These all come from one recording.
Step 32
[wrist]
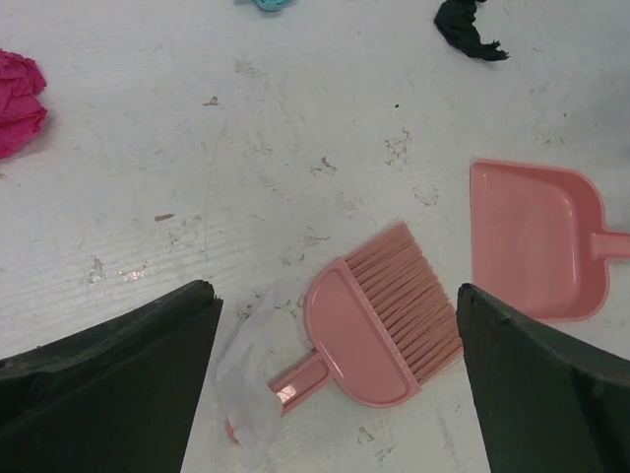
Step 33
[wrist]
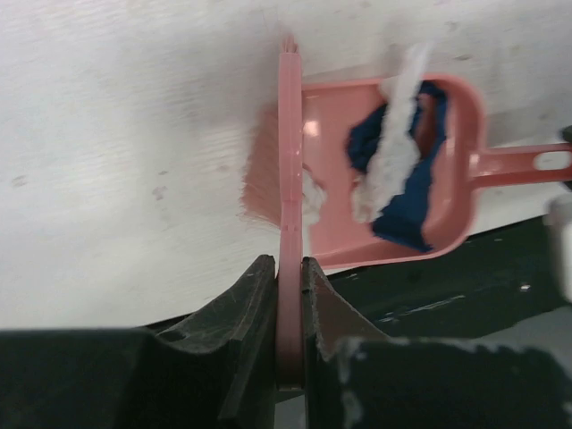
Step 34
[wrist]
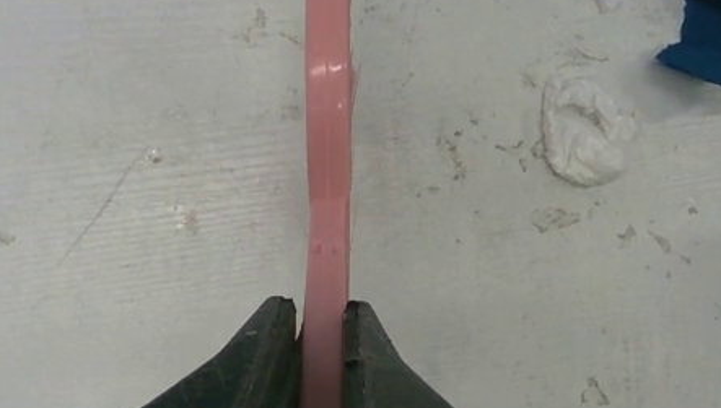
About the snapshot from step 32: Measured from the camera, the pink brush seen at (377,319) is 32.7 cm away.
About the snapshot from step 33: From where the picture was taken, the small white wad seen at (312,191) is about 28.9 cm away.
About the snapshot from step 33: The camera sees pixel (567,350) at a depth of 46.0 cm.
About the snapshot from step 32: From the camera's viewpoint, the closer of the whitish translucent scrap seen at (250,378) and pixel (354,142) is the whitish translucent scrap seen at (250,378).
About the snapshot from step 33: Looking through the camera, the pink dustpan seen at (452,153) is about 28.4 cm away.
